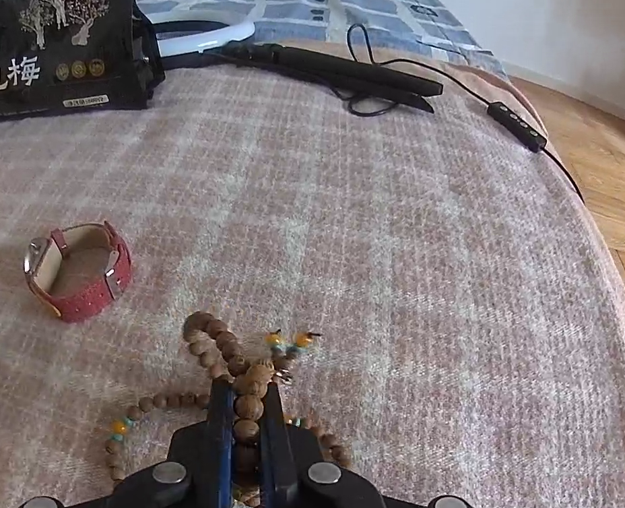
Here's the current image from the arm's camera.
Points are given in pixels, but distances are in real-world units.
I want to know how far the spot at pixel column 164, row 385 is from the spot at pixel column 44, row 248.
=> Roughly 107 mm
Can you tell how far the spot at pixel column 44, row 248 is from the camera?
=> Roughly 194 mm
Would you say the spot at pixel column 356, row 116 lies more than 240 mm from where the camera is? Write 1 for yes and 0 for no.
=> 1
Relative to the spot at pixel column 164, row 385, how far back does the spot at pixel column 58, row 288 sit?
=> Roughly 29 mm
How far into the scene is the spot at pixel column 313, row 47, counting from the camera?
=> Roughly 458 mm
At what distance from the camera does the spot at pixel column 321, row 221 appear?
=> Roughly 249 mm
